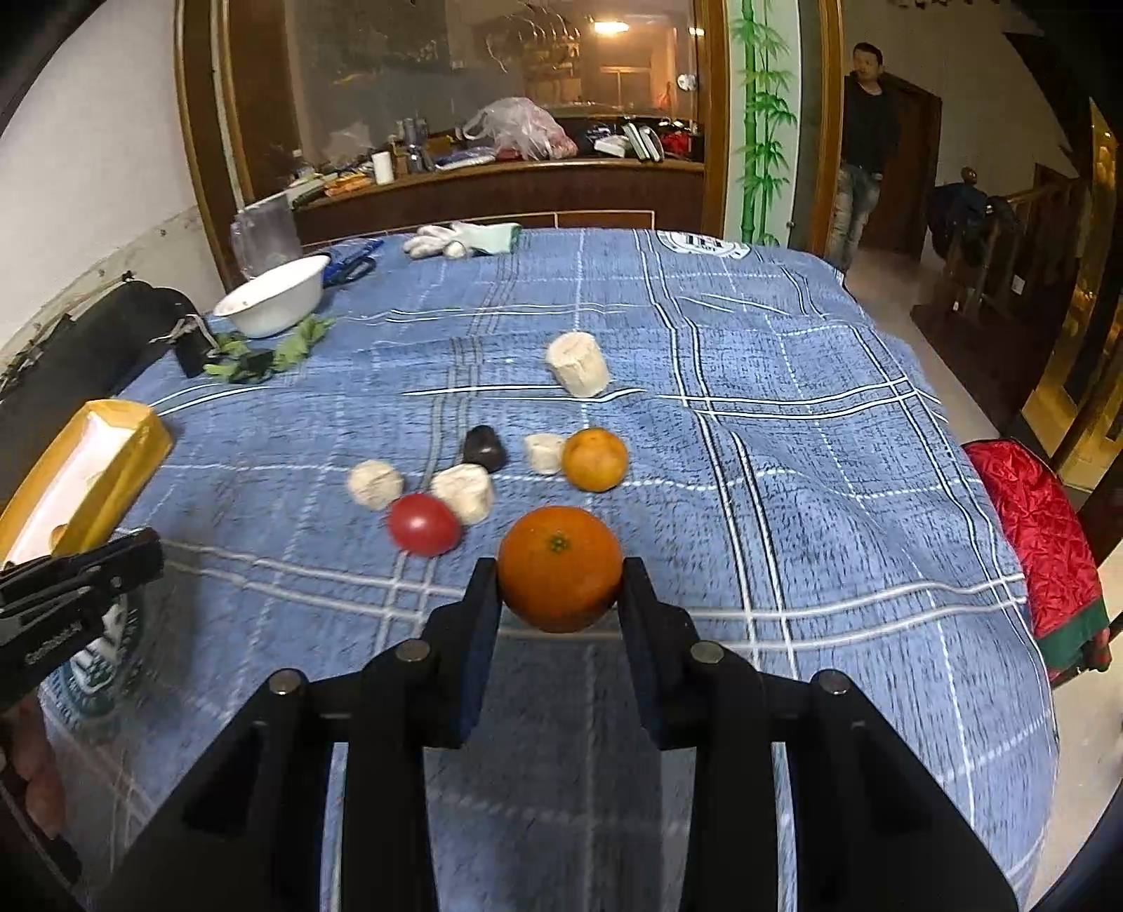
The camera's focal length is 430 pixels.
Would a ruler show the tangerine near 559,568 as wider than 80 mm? no
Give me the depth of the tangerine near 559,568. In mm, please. 102 mm
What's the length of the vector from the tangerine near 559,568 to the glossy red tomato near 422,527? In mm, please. 92 mm
